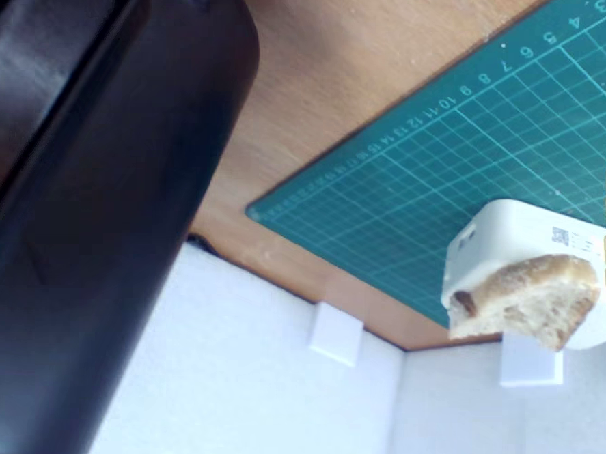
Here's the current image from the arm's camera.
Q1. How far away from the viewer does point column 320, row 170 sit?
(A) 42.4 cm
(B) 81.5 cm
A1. A

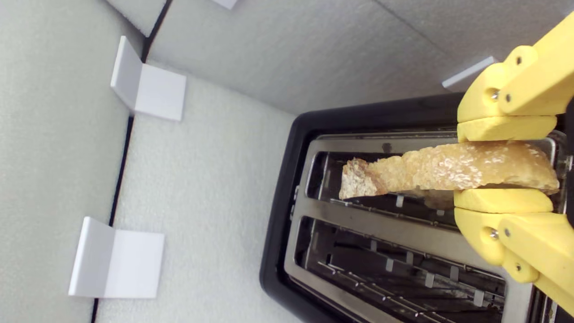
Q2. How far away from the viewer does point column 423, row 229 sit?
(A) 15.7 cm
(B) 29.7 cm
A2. B

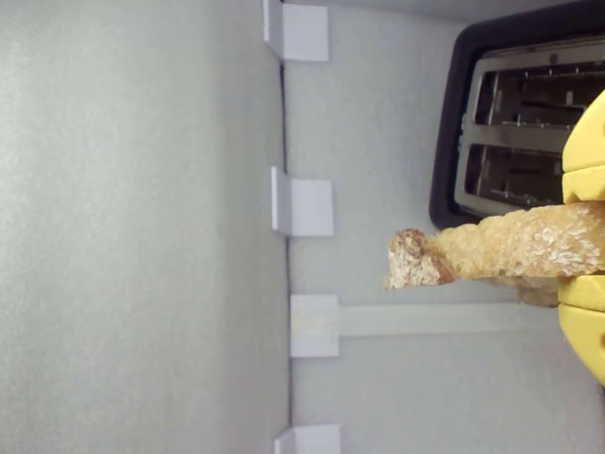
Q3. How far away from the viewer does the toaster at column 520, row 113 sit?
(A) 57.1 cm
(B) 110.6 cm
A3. A

